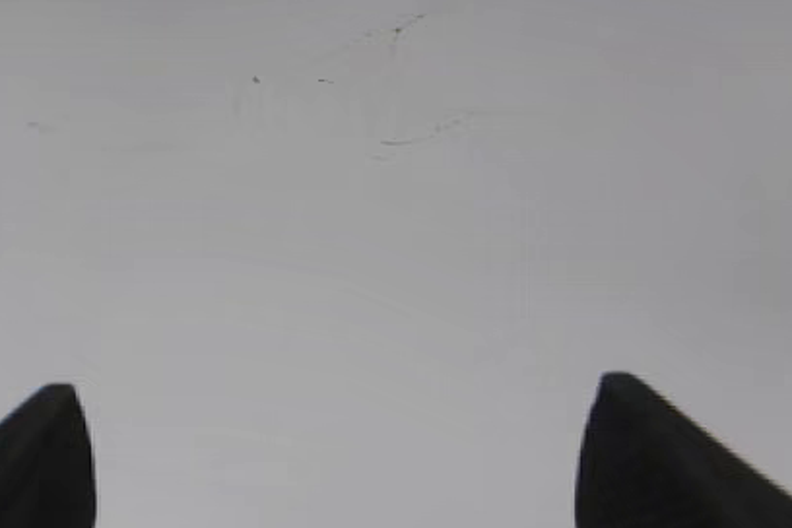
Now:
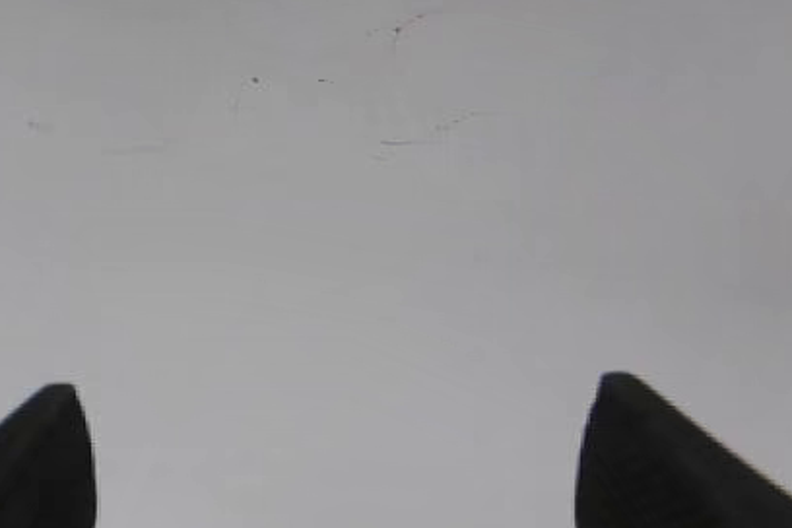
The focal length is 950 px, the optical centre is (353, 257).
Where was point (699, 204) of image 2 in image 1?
[700, 206]
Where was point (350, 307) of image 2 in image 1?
[351, 309]
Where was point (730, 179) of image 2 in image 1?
[731, 181]
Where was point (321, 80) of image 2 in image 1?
[321, 81]
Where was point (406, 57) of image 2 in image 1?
[407, 58]
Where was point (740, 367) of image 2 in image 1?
[741, 369]
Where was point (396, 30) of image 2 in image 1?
[397, 30]
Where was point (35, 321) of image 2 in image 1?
[36, 322]
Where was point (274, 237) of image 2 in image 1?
[275, 239]
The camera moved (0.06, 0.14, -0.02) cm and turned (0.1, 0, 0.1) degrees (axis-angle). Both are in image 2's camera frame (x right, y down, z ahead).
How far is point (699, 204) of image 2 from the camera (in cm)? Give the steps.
In image 1: (700, 206)
Lens distortion: small
With the camera's turn undone = (700, 206) rotated by (-0.1, 0, -0.1) degrees = (700, 207)
Shift in y = 207 - 204 = 3 px, too small to triangulate
Depth by eye ≈ 43.6 cm
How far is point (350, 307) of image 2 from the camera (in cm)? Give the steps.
In image 1: (351, 309)
Lens distortion: small
With the camera's turn undone = (351, 309) rotated by (-0.1, 0, -0.1) degrees = (351, 311)
Shift in y = 311 - 307 = 4 px, too small to triangulate
Depth by eye ≈ 39.0 cm
